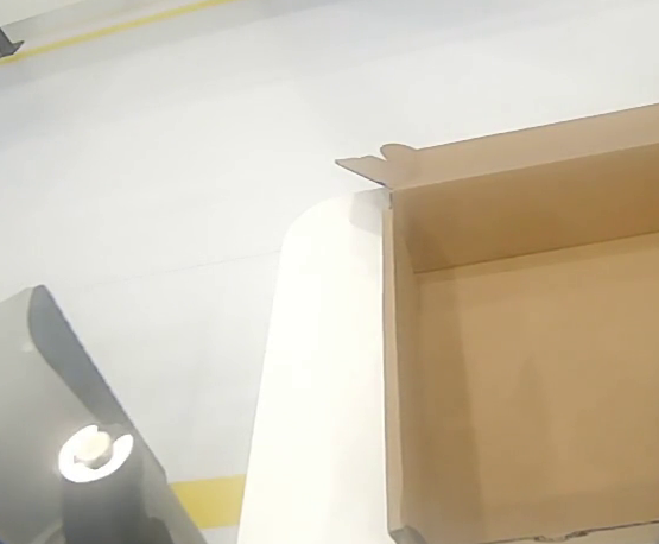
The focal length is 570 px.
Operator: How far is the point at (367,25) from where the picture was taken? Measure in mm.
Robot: ~2272mm
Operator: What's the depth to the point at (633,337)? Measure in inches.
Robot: ~12.9in
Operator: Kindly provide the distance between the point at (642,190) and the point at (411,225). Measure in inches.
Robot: ~6.3in
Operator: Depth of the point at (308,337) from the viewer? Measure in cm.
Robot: ~41.5cm
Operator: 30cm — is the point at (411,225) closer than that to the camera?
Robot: No
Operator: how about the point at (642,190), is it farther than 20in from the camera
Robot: No
